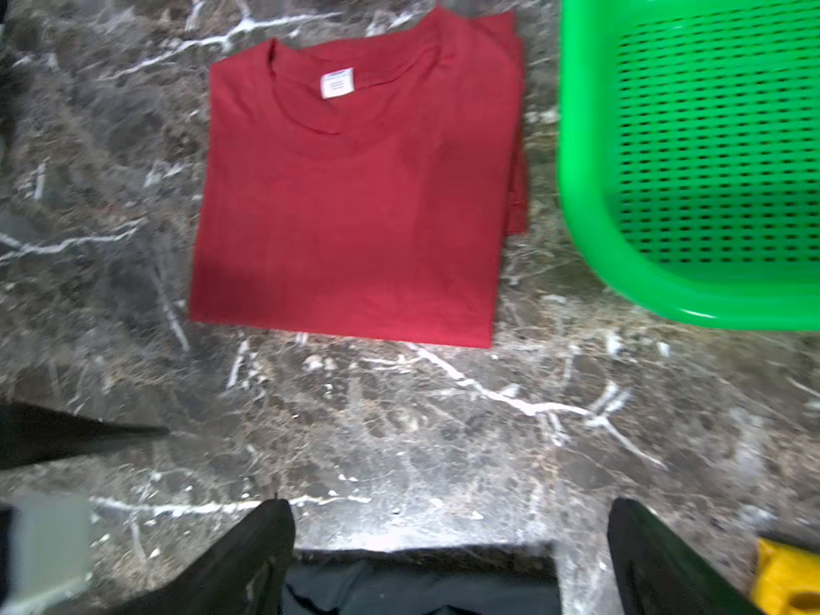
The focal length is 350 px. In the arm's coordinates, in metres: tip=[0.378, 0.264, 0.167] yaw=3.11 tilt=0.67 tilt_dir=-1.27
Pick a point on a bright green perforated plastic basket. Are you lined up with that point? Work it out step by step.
Bright green perforated plastic basket: at (651, 288)
Going straight down, the gripper lands at: (500, 428)
Error right in the image ≈ 0.073 m
Error up in the image ≈ 0.068 m
Image right, in the arm's axes = (cos(yaw), sin(yaw)) = (cos(3.11), sin(3.11)) = (-1.000, 0.032)
Image up, in the arm's axes = (-sin(yaw), cos(yaw)) = (-0.032, -1.000)
Move = error right * image right + error up * image up = 0.073 * (-1.000, 0.032) + 0.068 * (-0.032, -1.000) = (-0.075, -0.066) m
New position = tip + move = (0.378, 0.264) + (-0.075, -0.066) = (0.303, 0.198) m
Length of the move = sqrt((-0.075)^2 + (-0.066)^2) = 0.100 m
Lined up (within 0.02 m)? 0.100 >= 0.02, so no
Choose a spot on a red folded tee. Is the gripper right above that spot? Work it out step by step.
Red folded tee: at (351, 213)
Going straight down, the gripper lands at: (500, 428)
Error right in the image ≈ -0.117 m
Error up in the image ≈ 0.153 m
Image right, in the arm's axes = (cos(yaw), sin(yaw)) = (cos(3.11), sin(3.11)) = (-1.000, 0.032)
Image up, in the arm's axes = (-sin(yaw), cos(yaw)) = (-0.032, -1.000)
Move = error right * image right + error up * image up = -0.117 * (-1.000, 0.032) + 0.153 * (-0.032, -1.000) = (0.112, -0.157) m
New position = tip + move = (0.378, 0.264) + (0.112, -0.157) = (0.490, 0.107) m
Length of the move = sqrt(0.112^2 + (-0.157)^2) = 0.193 m
Lined up (within 0.02 m)? 0.193 >= 0.02, so no
